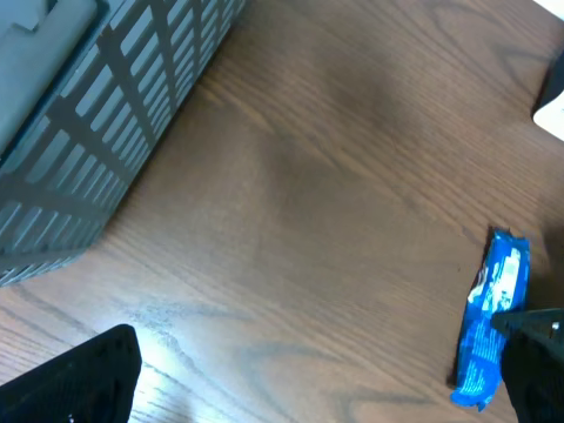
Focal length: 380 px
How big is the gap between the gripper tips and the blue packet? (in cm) 39.6 cm
